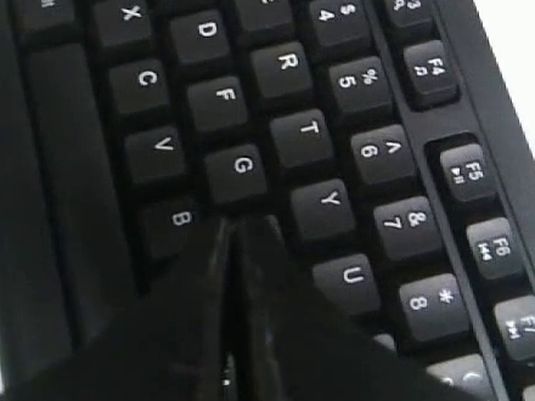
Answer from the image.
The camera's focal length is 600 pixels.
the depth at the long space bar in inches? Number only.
6.1
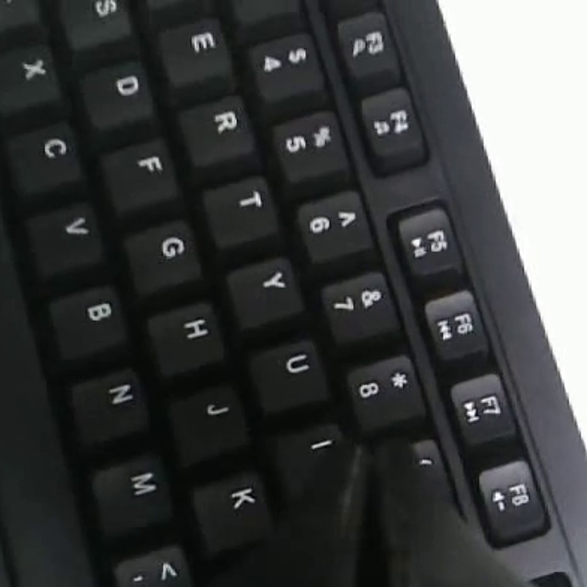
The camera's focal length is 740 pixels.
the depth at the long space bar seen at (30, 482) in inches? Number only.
6.2
